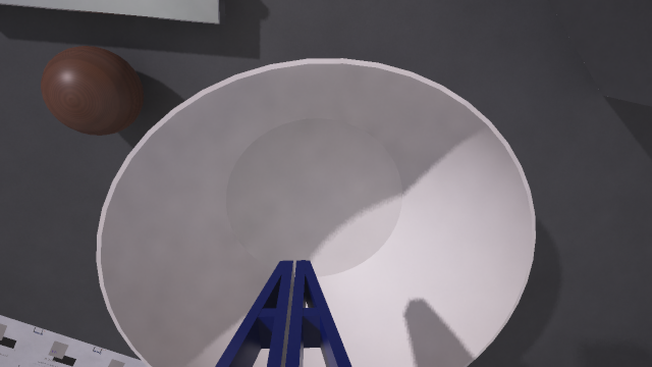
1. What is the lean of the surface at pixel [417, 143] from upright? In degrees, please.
34°
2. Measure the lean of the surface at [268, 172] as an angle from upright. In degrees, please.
90°
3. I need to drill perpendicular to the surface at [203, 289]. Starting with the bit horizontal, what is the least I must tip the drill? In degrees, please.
31°
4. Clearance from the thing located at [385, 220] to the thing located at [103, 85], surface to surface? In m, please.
0.032 metres
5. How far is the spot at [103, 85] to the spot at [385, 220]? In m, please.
0.177 metres
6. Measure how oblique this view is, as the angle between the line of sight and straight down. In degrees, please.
24°
